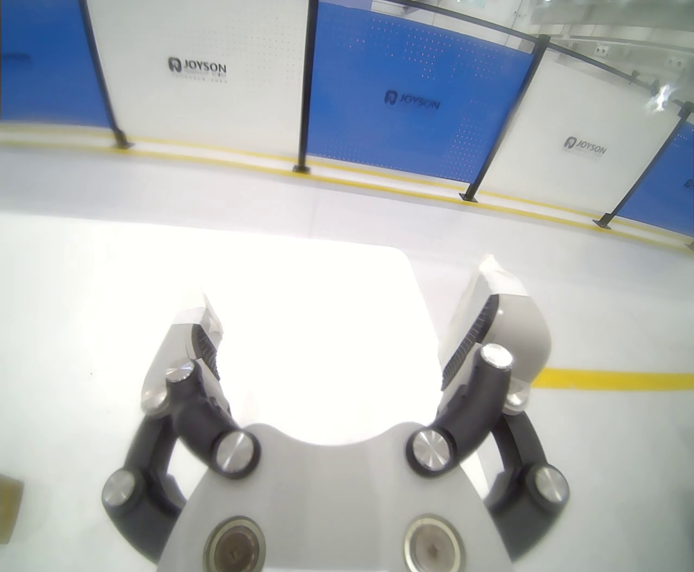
<question>Give me the range from the camera to the surface at <601, 264>.</question>
<answer>1.8 m</answer>
<question>Given the surface at <225, 28> and the surface at <502, 228>, return the one farther from the camera.</question>
<answer>the surface at <502, 228></answer>
<question>From where this photo was taken, how far away is the surface at <371, 197>?</question>
<answer>1.9 m</answer>
<question>What's the camera depth reading for the surface at <417, 260>?</question>
<answer>1.6 m</answer>
